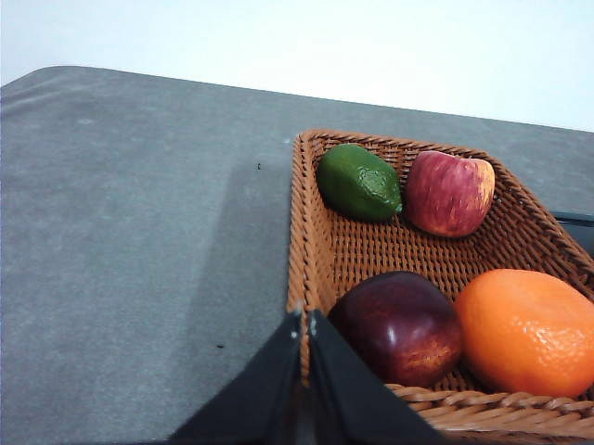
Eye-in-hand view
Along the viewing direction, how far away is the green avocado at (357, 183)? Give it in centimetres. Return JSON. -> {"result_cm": 35.0}
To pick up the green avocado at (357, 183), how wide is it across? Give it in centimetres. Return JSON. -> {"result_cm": 5.7}
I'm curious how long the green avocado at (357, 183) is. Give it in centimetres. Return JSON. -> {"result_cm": 8.3}
